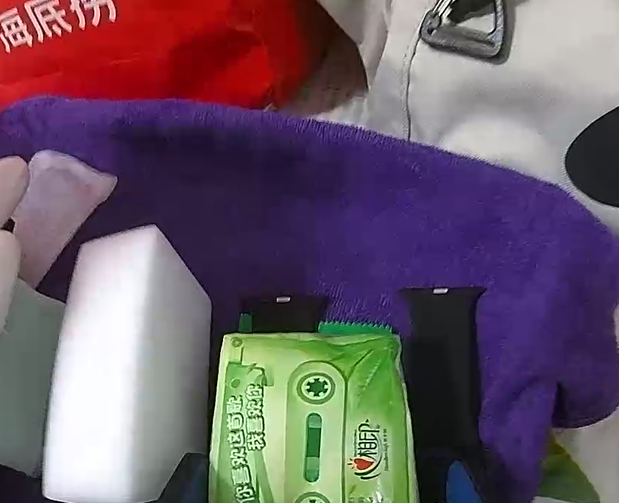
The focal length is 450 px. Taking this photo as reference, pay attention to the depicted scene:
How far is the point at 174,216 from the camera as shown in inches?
7.82

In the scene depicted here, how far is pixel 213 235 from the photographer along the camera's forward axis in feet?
0.62

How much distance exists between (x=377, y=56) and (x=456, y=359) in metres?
0.14

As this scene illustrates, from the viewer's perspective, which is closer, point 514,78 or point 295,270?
point 514,78

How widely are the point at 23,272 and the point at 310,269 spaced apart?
0.459 feet

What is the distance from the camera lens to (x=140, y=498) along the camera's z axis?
0.09m

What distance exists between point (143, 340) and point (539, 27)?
159 mm

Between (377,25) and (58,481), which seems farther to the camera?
(377,25)

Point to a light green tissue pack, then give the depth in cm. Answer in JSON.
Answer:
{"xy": [314, 465], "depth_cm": 10.3}

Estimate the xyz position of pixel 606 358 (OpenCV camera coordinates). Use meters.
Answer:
(0.094, 0.029, 0.118)

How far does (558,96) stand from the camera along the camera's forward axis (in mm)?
136

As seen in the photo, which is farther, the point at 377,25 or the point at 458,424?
the point at 377,25

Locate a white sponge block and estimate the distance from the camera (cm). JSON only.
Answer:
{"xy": [123, 369], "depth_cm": 10.5}

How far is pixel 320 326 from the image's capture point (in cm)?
16.0

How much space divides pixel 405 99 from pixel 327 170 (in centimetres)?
4.3

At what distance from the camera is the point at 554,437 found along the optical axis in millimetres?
131

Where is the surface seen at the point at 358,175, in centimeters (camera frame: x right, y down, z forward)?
(1.9, -3.0, 17.8)

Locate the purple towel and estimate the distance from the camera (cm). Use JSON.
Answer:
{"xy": [358, 199], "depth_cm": 18.1}

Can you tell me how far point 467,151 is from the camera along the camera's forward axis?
6.53 inches

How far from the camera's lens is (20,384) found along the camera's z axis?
0.469 ft
